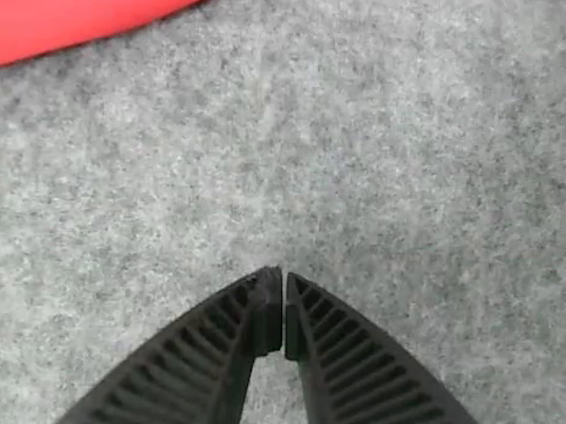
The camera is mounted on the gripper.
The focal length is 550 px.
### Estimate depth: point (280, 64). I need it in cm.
18 cm

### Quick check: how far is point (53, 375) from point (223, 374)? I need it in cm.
10 cm

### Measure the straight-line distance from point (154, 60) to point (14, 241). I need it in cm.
7 cm

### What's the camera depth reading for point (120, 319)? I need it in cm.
18 cm

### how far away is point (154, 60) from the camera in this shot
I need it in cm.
18 cm

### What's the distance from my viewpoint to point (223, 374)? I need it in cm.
9 cm

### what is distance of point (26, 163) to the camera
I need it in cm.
18 cm

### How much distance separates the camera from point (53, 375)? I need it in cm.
18 cm

